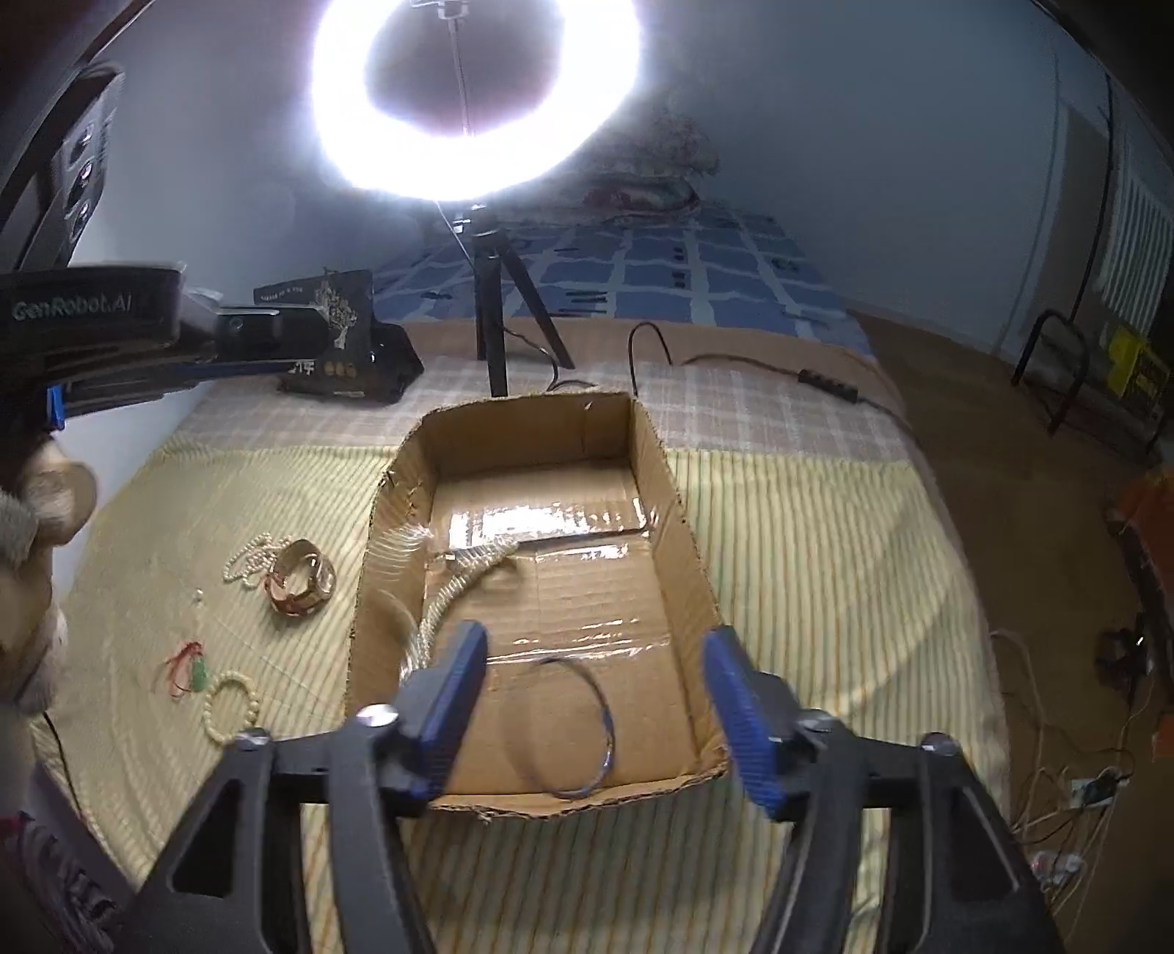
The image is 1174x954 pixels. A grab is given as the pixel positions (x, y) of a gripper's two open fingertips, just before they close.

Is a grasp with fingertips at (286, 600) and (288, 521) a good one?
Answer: No

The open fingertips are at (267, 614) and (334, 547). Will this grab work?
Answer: Yes

